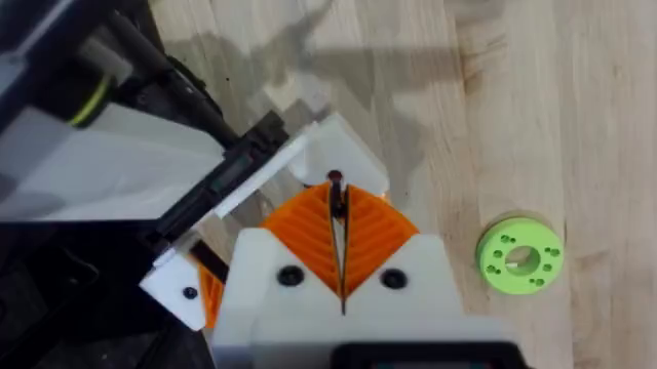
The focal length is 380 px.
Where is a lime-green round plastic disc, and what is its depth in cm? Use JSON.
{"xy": [520, 277], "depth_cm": 41.4}
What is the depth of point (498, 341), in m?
0.096
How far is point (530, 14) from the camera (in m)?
0.359
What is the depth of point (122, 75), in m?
0.114
